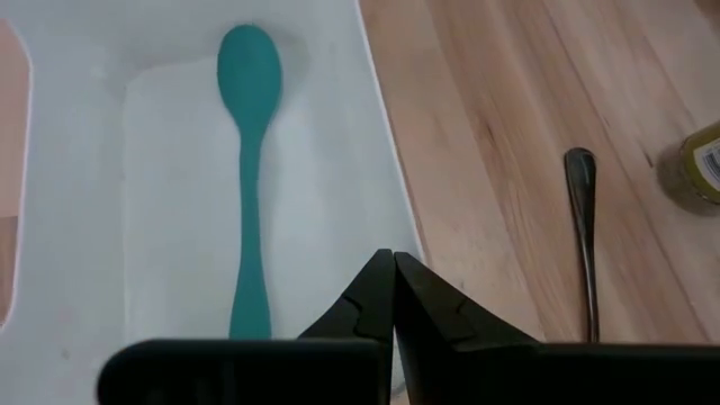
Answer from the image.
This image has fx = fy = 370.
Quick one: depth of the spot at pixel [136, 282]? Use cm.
I'd say 17.9 cm.
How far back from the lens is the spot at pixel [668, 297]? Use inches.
The depth is 7.2 in.
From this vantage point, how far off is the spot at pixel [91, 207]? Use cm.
The depth is 18.3 cm.
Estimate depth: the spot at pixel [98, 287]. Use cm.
Close to 17.5 cm.
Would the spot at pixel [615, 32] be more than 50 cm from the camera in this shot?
No.
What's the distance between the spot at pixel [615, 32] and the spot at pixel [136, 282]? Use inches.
Estimated: 12.6 in.
